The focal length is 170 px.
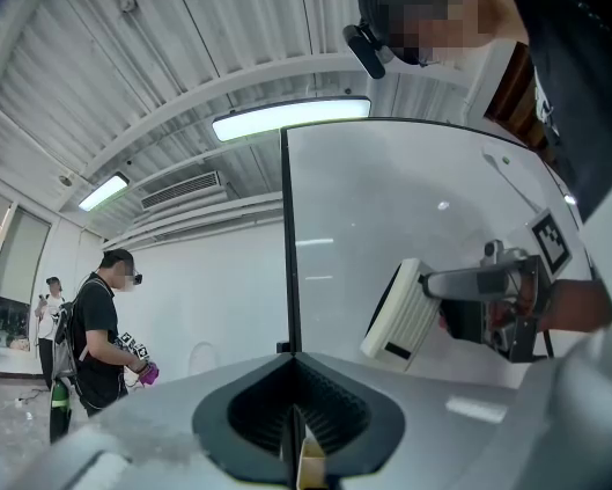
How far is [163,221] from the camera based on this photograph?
73.12 inches

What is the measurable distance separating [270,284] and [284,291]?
176 mm

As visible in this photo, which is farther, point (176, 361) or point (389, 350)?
point (176, 361)

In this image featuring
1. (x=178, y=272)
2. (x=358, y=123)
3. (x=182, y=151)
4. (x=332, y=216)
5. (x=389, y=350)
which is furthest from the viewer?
(x=178, y=272)

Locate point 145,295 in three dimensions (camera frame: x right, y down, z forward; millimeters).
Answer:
(-2345, 707, 1875)

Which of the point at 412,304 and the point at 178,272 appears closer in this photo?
the point at 412,304

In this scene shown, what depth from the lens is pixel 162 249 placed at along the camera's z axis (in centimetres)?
215.5

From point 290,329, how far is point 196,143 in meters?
1.953

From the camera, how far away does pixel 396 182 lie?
37.7 centimetres

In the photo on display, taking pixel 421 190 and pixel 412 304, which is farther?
pixel 421 190

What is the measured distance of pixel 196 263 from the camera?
79.42 inches

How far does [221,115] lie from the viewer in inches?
49.73

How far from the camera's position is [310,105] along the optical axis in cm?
106.4

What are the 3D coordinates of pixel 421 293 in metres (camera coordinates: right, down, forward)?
(0.116, 0.046, 0.156)

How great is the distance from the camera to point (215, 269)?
196.6cm

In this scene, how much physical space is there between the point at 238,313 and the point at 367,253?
5.938 feet

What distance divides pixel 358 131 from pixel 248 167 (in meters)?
1.697

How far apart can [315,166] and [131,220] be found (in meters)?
3.330

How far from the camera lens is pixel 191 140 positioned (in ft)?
4.573

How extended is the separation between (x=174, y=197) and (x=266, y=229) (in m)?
1.192

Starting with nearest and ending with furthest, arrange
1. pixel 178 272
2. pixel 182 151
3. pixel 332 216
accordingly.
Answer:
pixel 332 216 < pixel 182 151 < pixel 178 272

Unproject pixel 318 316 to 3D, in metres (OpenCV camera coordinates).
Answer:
(0.023, 0.121, 0.282)

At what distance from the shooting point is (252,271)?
1925 mm
